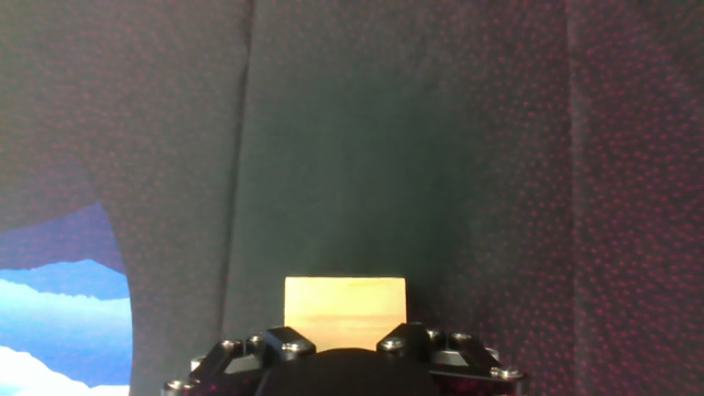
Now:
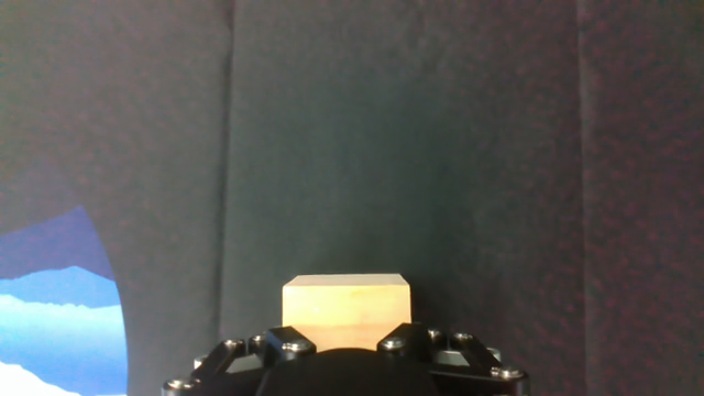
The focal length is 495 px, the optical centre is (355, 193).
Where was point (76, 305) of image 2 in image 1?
[87, 296]
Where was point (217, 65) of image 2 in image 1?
[233, 76]
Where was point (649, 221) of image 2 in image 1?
[636, 231]
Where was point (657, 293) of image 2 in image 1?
[644, 299]
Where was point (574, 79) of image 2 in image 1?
[565, 98]
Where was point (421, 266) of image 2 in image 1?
[420, 268]
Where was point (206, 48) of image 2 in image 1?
[223, 61]
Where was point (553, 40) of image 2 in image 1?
[545, 62]
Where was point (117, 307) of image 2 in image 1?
[126, 300]
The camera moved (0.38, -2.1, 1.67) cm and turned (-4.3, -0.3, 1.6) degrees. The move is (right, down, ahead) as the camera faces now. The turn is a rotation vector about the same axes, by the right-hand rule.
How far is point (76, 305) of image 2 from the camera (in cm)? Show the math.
Same point in image 1: (87, 296)
Lens distortion: small
Corrected for the turn = (87, 296) rotated by (4.3, 0.3, -1.6) degrees = (96, 265)
Shift in y = 265 - 305 = -40 px
Pixels from centre = 265 - 193 = 72 px
Depth = (focal length * move down - pixels from centre * move ahead) / shift = (495 * (-2.1) - 72 * 1.67) / (-40) = (-1039.5 - 120.24) / (-40) = -1159.74 / (-40) = 29.0 cm
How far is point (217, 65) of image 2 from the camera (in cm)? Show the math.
Same point in image 1: (233, 76)
Lens distortion: small
Corrected for the turn = (233, 76) rotated by (4.3, 0.3, -1.6) degrees = (229, 40)
Shift in y = 40 - 65 = -25 px
Pixels from centre = 40 - 193 = -153 px
Depth = (focal length * move down - pixels from centre * move ahead) / shift = (495 * (-2.1) - (-153) * 1.67) / (-25) = (-1039.5 - (-255.51)) / (-25) = -783.99 / (-25) = 31.4 cm
